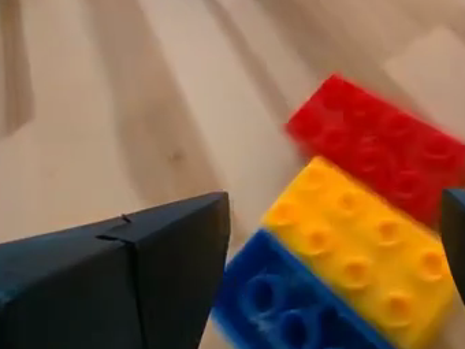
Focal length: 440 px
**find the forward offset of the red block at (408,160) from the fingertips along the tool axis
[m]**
0.034 m along the approach axis.

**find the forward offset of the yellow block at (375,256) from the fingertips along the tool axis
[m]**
0.009 m along the approach axis.

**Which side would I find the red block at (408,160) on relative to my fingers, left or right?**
Right.

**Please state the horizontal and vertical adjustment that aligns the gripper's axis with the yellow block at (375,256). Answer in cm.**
Move 1.3 cm right and 2.0 cm down.

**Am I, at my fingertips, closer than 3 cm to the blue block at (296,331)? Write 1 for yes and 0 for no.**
0

